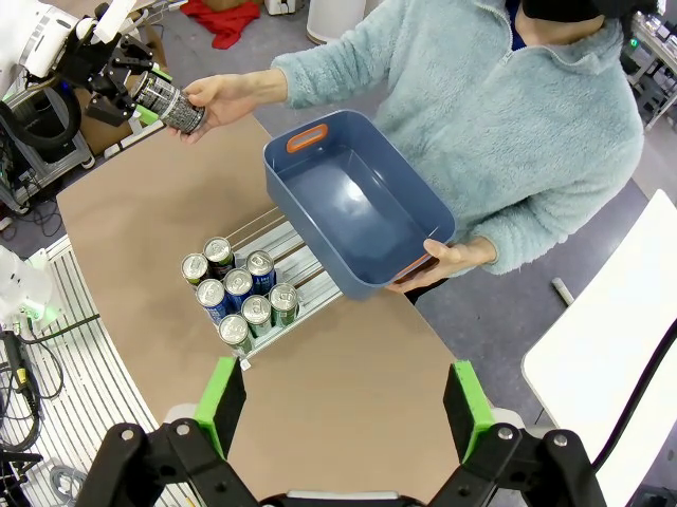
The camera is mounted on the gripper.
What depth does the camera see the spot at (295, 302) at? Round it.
0.66 m
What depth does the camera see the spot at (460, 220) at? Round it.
0.71 m
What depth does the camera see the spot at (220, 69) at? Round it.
2.23 m
